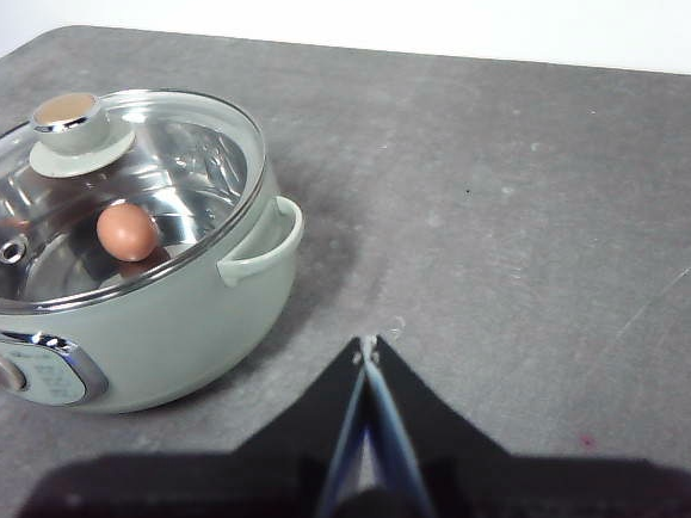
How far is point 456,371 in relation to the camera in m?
0.408

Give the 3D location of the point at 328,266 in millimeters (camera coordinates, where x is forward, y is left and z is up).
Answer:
(496, 15, -7)

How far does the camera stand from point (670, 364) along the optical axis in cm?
39.0

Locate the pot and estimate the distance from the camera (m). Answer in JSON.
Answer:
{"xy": [156, 308], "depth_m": 0.331}

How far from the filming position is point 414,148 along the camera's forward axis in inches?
23.86

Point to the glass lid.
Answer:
(133,190)

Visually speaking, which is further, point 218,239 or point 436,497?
point 218,239

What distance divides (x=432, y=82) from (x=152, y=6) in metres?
0.490

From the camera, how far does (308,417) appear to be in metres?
0.090

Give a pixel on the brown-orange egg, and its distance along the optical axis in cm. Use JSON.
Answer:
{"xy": [127, 232], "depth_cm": 42.6}

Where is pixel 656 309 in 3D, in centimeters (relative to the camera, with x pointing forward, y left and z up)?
(42.3, -24.8, -4.1)

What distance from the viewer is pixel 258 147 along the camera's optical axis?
1.306 feet

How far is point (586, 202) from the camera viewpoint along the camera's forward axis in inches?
20.27

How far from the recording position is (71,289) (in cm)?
44.6

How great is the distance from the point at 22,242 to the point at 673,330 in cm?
50.8

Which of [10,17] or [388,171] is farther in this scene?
[10,17]

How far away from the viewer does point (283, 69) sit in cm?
76.5

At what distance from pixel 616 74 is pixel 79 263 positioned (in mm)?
647

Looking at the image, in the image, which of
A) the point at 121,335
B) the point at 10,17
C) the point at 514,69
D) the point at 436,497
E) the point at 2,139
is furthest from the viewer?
the point at 10,17

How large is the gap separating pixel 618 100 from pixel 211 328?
543mm
